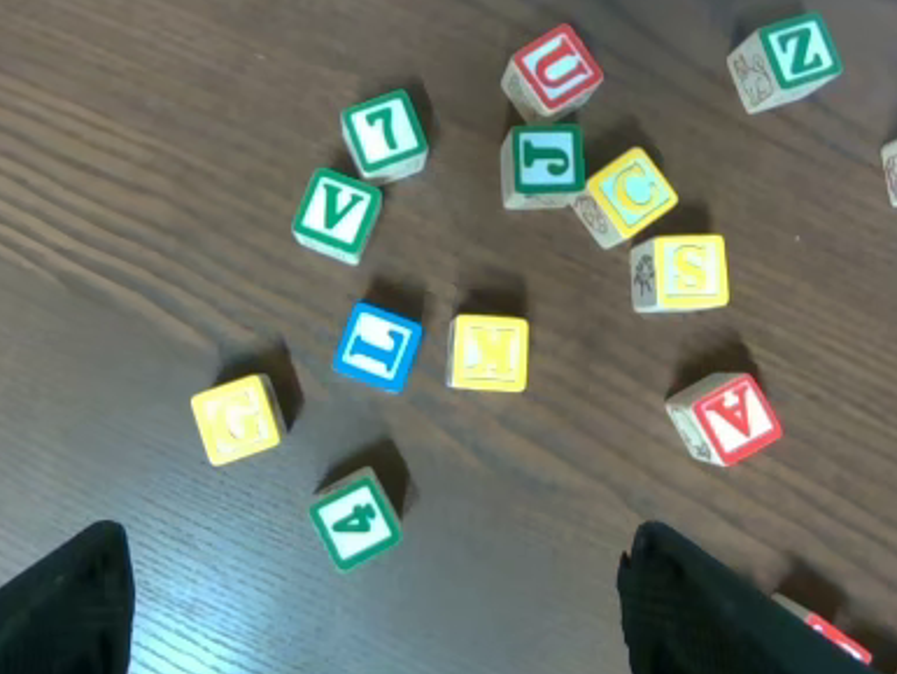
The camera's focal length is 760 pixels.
If the pale yellow cube seen at (679, 264) were picked up and set down at the pale-yellow-topped cube seen at (238, 423), which way would it have moved across the image: left or right?
left
Does a forward translation of 50 cm leave the gripper's fingertips short of the point level with the pale yellow cube seen at (679, 264)? Write 1 for yes and 0 for no.
0
To place the pale yellow cube seen at (679, 264) at the pale-yellow-topped cube seen at (238, 423), would a person move it down or up in the picture?
down
would the gripper's fingertips end up beyond the pale-yellow-topped cube seen at (238, 423) after going 30 cm forward? Write 1 for yes and 0 for no.
1
